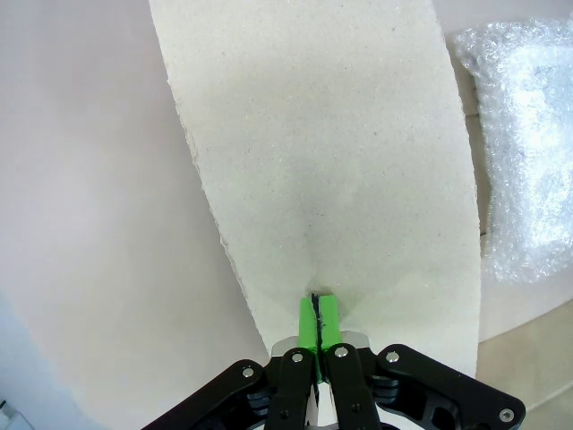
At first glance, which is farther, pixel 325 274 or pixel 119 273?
pixel 119 273

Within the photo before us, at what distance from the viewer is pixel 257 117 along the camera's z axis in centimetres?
12.6

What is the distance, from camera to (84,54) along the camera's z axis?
7.15 inches

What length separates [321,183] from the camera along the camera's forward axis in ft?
0.437

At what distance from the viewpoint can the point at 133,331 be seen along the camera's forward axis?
0.841 feet

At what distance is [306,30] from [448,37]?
0.153 metres

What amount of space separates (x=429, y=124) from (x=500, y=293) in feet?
0.770

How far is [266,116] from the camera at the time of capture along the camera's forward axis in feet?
0.413

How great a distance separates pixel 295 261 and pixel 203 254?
113 mm

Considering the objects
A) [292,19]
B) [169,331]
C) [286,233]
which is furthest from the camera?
[169,331]

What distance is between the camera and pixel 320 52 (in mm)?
117

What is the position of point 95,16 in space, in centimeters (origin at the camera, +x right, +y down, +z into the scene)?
(-13.3, -14.7, 17.3)

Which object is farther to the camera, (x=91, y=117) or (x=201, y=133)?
(x=91, y=117)

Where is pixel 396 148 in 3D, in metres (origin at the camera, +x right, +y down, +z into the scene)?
(0.048, -0.031, 0.127)

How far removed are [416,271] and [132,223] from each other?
0.194 metres

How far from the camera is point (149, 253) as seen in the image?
0.766 ft

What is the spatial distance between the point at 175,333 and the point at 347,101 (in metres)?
0.231

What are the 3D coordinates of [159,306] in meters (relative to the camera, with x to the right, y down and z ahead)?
(-0.099, 0.070, 0.249)

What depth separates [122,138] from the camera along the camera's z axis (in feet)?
0.671

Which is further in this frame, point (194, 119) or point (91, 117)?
point (91, 117)

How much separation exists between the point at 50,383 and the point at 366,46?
0.429m

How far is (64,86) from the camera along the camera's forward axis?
7.38 inches

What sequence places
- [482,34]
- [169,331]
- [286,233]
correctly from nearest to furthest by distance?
1. [286,233]
2. [482,34]
3. [169,331]
